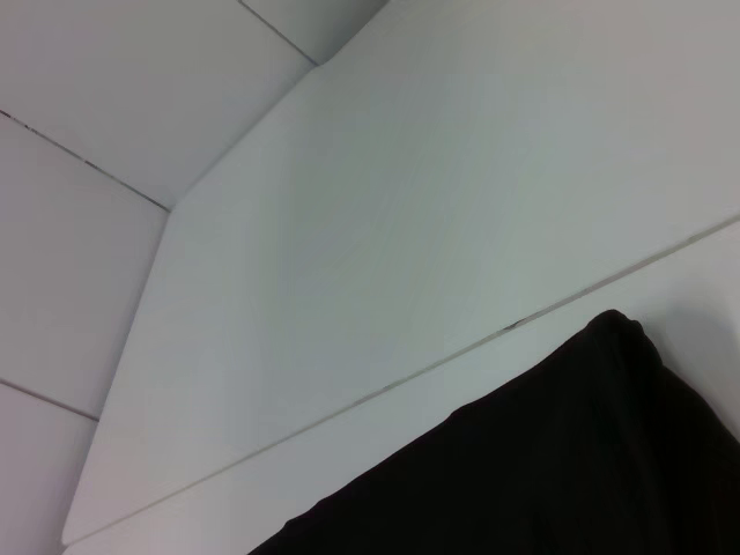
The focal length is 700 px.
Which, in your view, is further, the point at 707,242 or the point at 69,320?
the point at 69,320

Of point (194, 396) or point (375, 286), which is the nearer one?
point (375, 286)

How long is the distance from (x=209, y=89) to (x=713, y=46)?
2.518 ft

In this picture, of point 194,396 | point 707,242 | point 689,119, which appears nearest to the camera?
point 707,242

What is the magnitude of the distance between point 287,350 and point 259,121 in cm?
53.0

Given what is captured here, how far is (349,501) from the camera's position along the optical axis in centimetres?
47.7

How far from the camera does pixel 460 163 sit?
0.58 m

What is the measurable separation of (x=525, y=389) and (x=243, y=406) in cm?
34.4

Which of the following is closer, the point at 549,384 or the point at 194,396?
the point at 549,384

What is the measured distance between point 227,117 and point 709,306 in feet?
2.83

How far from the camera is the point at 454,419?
432mm

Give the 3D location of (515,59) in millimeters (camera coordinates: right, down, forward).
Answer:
(116, -185, 591)

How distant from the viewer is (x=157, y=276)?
1094mm

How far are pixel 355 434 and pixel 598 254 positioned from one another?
0.705 ft

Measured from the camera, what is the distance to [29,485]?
89.6 centimetres

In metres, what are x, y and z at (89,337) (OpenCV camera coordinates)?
(-0.415, 0.082, 1.022)

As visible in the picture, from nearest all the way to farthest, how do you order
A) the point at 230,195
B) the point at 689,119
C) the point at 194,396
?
1. the point at 689,119
2. the point at 194,396
3. the point at 230,195

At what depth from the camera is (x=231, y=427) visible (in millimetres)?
664

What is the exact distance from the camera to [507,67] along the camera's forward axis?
59.5 centimetres

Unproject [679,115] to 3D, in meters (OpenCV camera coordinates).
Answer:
(0.178, -0.098, 0.418)

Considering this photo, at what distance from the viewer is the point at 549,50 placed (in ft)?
1.83

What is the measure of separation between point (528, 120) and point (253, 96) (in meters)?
0.61

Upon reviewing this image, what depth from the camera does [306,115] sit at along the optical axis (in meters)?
0.93
